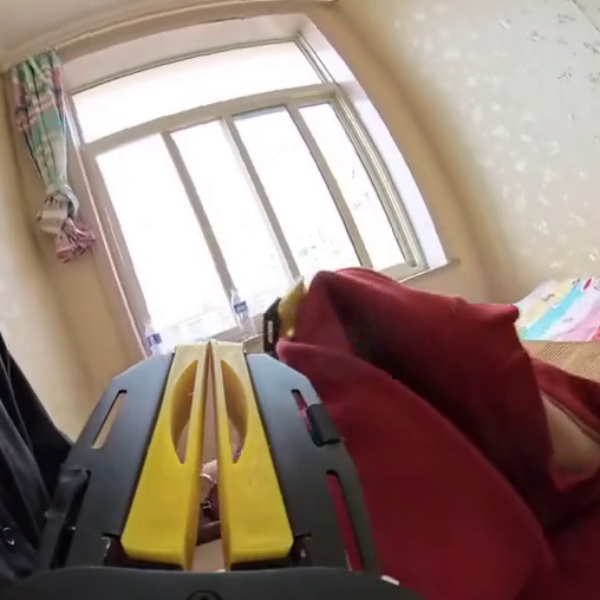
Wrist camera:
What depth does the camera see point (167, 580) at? Approximately 4 centimetres.
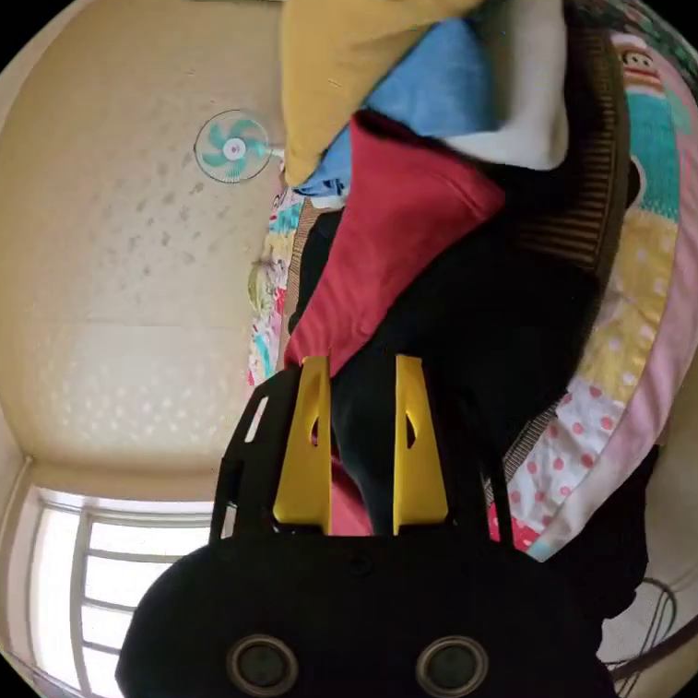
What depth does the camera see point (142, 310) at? Approximately 141 centimetres.
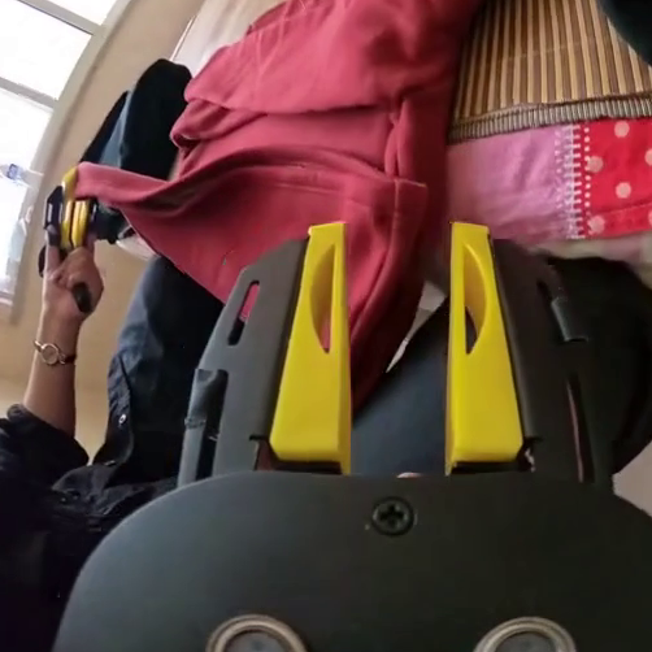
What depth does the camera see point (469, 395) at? Approximately 7 centimetres.
